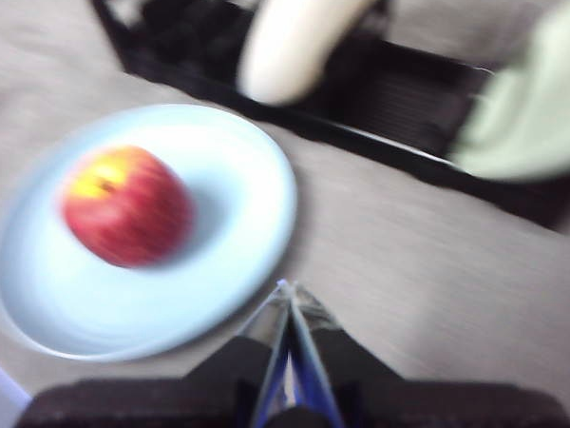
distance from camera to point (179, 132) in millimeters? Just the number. 346
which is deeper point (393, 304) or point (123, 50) point (123, 50)
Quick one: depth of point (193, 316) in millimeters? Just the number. 260
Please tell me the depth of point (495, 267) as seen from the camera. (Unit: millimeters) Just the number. 261
